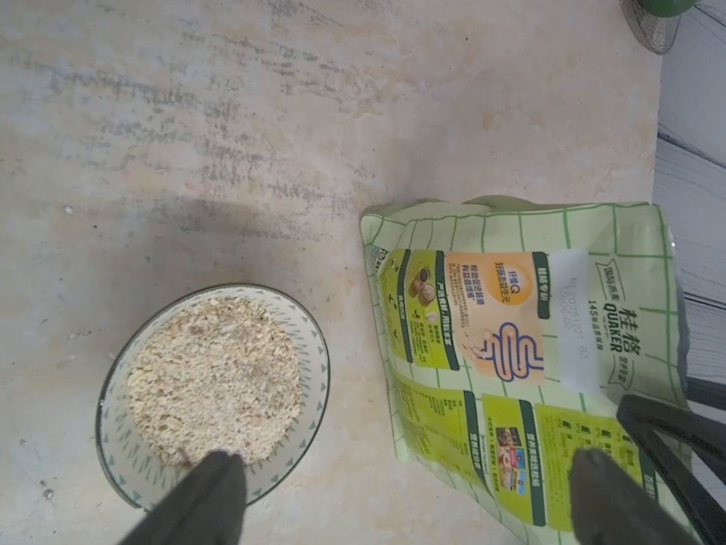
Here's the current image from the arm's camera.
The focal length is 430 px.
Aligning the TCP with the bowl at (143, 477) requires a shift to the left.
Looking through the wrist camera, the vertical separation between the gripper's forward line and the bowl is 0.117 meters down.
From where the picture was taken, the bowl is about 0.215 meters away.
